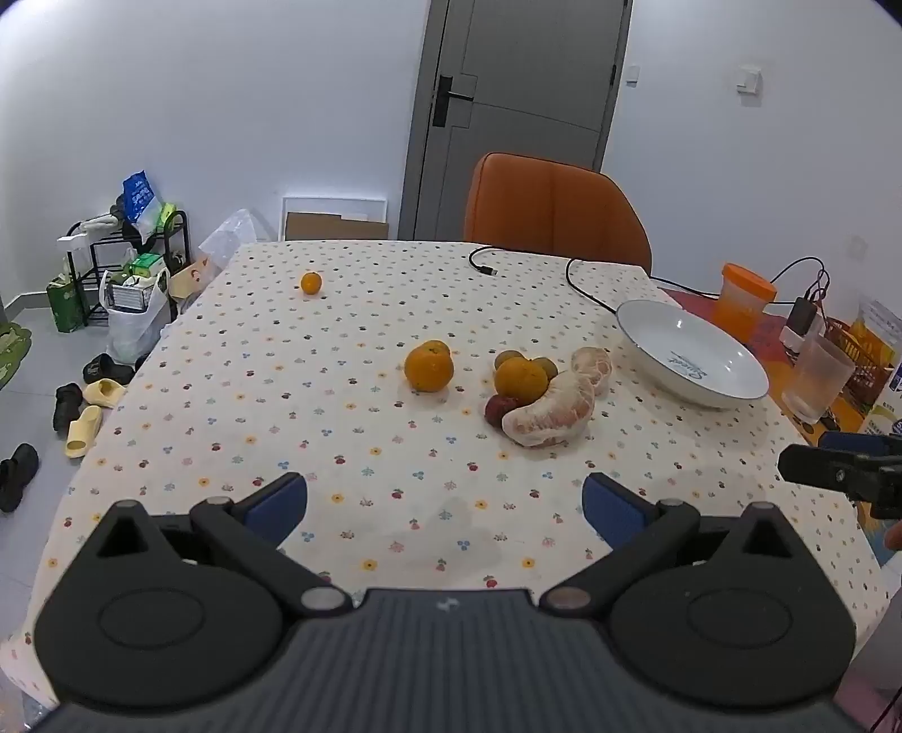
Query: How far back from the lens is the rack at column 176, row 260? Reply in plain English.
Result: 150.2 cm.
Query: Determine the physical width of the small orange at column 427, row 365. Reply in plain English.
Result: I'd estimate 3.7 cm.
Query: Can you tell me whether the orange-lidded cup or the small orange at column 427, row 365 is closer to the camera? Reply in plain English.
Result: The small orange is in front.
